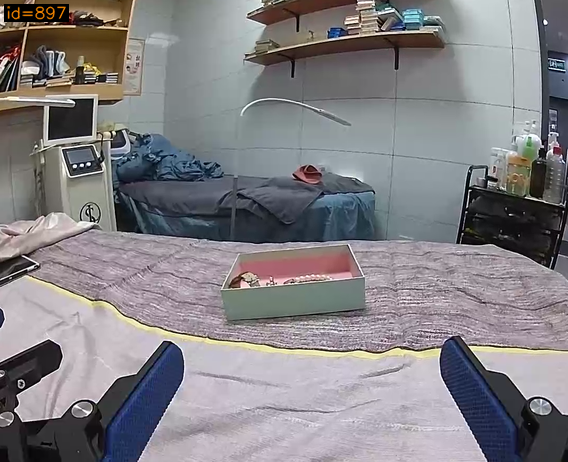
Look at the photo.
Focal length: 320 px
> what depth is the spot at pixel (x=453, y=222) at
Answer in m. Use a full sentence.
The spot at pixel (x=453, y=222) is at a depth of 1.39 metres.
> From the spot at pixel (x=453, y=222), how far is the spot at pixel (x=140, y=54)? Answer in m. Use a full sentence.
A string stretched from the spot at pixel (x=453, y=222) to the spot at pixel (x=140, y=54) would measure 3.03 metres.
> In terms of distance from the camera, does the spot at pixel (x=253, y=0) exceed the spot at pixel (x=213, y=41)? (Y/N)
N
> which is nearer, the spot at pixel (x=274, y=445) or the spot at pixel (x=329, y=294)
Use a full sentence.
Between the spot at pixel (x=274, y=445) and the spot at pixel (x=329, y=294), the one that comes first in depth is the spot at pixel (x=274, y=445).
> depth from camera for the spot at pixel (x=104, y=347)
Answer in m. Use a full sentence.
The camera is separated from the spot at pixel (x=104, y=347) by 0.35 metres.
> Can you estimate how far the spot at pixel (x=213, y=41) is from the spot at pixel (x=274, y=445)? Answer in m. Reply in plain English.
Straight-line distance, the spot at pixel (x=274, y=445) to the spot at pixel (x=213, y=41): 2.77 metres.
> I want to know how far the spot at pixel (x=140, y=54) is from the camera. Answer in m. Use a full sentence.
The camera is separated from the spot at pixel (x=140, y=54) by 2.57 metres.
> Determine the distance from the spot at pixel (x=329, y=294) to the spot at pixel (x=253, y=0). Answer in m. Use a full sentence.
The straight-line distance between the spot at pixel (x=329, y=294) and the spot at pixel (x=253, y=0) is 2.37 metres.
